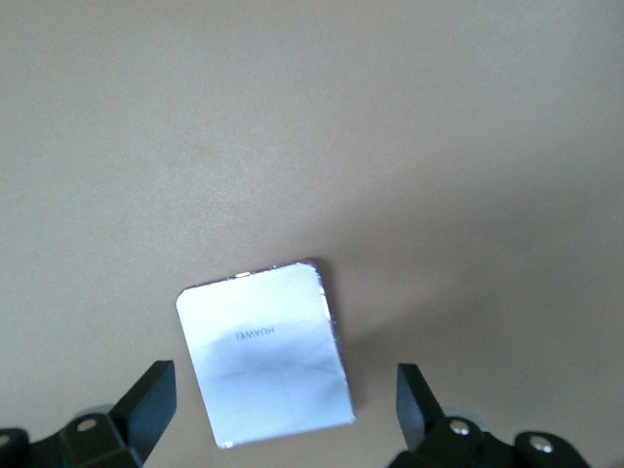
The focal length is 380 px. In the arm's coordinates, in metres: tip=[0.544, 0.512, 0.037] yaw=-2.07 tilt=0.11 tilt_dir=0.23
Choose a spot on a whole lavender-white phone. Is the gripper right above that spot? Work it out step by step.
Whole lavender-white phone: pixel (265, 352)
Spot straight below the gripper: (296, 351)
Offset right in the picture ≈ -0.017 m
Offset up in the picture ≈ -0.001 m
Picture right, in the arm's axes = (cos(yaw), sin(yaw)) = (cos(-2.07), sin(-2.07)) = (-0.479, -0.878)
Picture up, in the arm's axes = (-sin(yaw), cos(yaw)) = (0.878, -0.479)
Move = offset right * picture right + offset up * picture up = -0.017 * (-0.479, -0.878) + (-0.001) * (0.878, -0.479) = (0.007, 0.015) m
New position = tip + move = (0.544, 0.512) + (0.007, 0.015) = (0.551, 0.527) m
Length of the move = sqrt(0.007^2 + 0.015^2) = 0.017 m
Lined up (within 0.02 m)? 0.017 < 0.02, so yes
